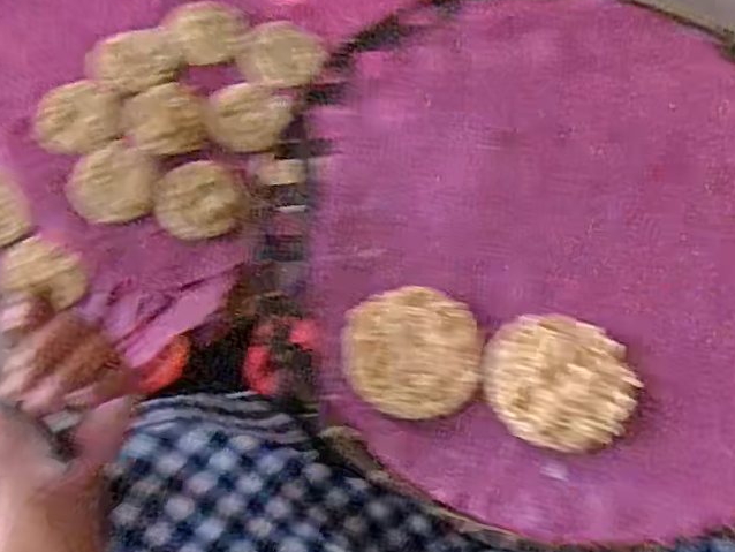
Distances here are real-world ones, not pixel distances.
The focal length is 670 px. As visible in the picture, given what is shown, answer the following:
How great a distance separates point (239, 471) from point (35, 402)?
5.45 inches

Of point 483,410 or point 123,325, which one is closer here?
point 483,410

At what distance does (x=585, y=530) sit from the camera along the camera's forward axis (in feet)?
1.136

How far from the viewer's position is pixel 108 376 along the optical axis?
33.6 cm

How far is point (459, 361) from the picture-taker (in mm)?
384

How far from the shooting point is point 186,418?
0.439m

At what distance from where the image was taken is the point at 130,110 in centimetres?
68.8

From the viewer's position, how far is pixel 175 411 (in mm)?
445

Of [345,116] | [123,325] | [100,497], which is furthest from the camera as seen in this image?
[123,325]

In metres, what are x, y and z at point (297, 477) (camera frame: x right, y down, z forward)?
(-0.044, 0.130, 0.428)

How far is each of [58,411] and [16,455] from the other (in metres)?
0.044

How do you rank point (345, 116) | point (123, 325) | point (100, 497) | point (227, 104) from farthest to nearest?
point (227, 104) > point (123, 325) > point (345, 116) > point (100, 497)

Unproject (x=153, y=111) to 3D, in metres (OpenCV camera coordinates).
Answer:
(-0.213, -0.164, 0.685)

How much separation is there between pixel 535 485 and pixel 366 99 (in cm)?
27.0

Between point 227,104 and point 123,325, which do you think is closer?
point 123,325

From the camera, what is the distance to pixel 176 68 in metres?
0.699

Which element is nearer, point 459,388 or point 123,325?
point 459,388

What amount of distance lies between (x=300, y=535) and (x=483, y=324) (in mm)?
168

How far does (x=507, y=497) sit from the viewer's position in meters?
0.357

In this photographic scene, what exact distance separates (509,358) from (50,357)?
0.239m

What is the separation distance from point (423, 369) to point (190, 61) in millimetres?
480

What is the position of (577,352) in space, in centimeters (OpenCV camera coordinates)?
(12.0, 4.4, 37.8)

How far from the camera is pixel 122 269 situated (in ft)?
2.074
